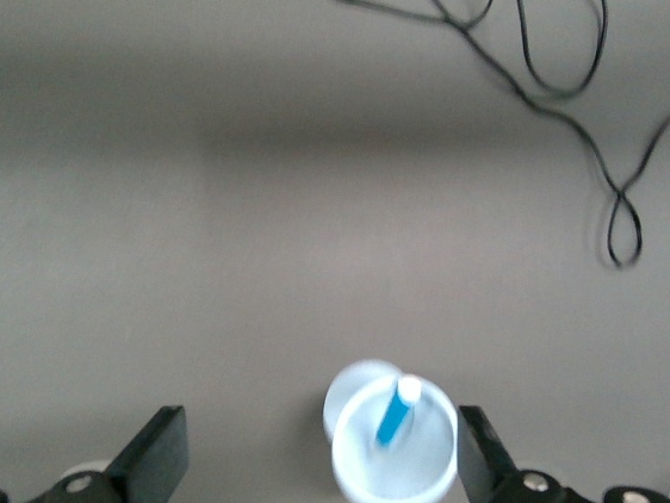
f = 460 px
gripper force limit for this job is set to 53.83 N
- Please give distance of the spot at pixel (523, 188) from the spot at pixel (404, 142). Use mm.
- ~126 mm
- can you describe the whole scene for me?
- a white cup with a blue and white stick-like object in it sits near the bottom, right by one of the dark gripper fingers. the other finger is off to the left, and the surface behind is plain and greyish. a black cable loops across the upper right.
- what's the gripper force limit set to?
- it's set to 53.83 N.
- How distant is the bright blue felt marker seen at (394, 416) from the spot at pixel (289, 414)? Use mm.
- ~99 mm
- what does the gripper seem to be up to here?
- handling a white cup
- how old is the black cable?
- can't tell the cable's age from a photo.
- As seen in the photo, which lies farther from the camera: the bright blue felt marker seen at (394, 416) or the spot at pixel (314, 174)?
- the spot at pixel (314, 174)
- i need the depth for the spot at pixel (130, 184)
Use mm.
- ~392 mm
